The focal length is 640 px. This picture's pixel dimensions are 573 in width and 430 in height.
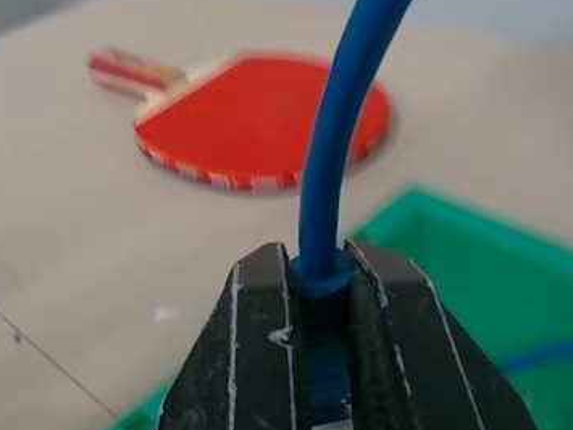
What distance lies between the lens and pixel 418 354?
0.069 meters

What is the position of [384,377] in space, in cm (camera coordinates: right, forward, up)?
(1.0, 6.9, -1.7)

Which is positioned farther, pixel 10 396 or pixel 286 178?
pixel 286 178

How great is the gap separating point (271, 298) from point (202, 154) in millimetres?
324

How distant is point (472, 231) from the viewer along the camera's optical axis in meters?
0.212

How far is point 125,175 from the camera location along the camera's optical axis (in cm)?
40.0

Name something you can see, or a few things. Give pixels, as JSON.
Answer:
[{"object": "blue cable", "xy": [363, 42]}]

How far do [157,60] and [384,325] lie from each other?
0.490 meters

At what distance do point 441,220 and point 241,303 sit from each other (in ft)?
0.482

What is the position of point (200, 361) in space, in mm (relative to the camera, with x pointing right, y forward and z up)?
(-9, 70, -16)

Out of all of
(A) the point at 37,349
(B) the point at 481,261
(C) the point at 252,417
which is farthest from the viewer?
(A) the point at 37,349

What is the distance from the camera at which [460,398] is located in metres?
0.064

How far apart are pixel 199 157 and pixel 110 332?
13.6 centimetres

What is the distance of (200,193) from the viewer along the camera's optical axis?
0.374 meters

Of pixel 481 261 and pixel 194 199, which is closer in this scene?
pixel 481 261

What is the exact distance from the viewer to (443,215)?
21.2 cm

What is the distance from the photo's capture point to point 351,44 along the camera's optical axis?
6.9 centimetres

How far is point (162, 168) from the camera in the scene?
1.312 ft
